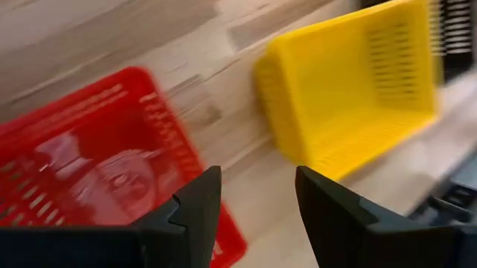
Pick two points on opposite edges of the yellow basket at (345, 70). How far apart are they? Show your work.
True span ~ 17.6 cm
Opposite edges: (269, 119), (433, 69)
Apparent span = sqrt((433 - 269)**2 + (119 - 69)**2) = 171 px
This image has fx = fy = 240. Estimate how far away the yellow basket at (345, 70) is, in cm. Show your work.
Distance from the camera = focal length * true span / apparent span = 240 * 17.6 / 171 = 24.7 cm
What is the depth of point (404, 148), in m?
0.34
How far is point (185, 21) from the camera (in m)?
0.19
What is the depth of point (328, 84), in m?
0.26
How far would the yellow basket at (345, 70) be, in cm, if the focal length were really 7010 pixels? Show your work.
Distance from the camera = focal length * true span / apparent span = 7010 * 17.6 / 171 = 721.5 cm
